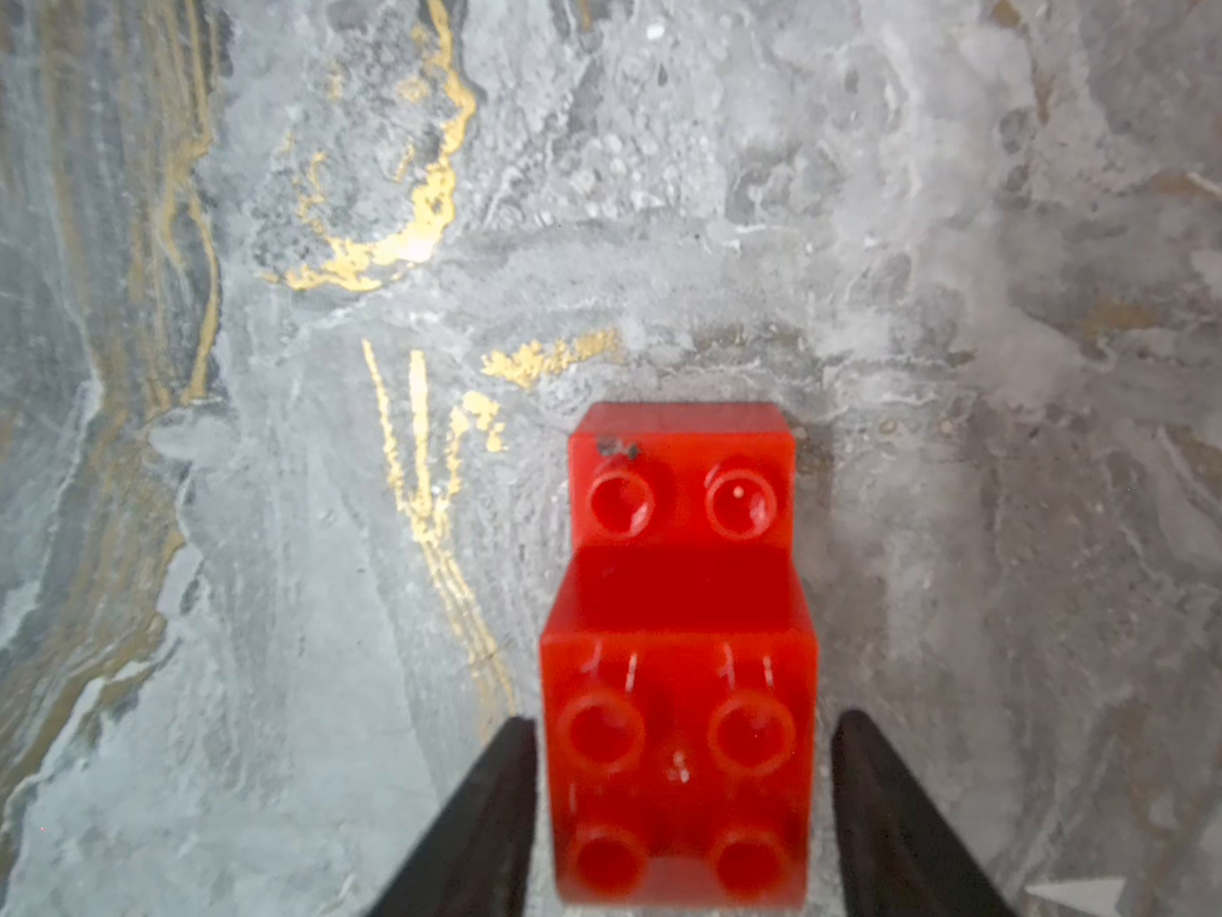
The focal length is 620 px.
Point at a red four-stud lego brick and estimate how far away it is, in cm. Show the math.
Pixel: (680, 653)
Opposite edges: (541, 655), (817, 655)
Apparent span = 817 − 541 = 276 px
True span ≈ 3.2 cm
Distance from the camera = focal length × true span ÷ apparent span = 620 × 3.2 ÷ 276 = 7.2 cm
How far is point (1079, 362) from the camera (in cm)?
10.0
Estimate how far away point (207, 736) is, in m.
0.117
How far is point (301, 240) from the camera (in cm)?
9.9
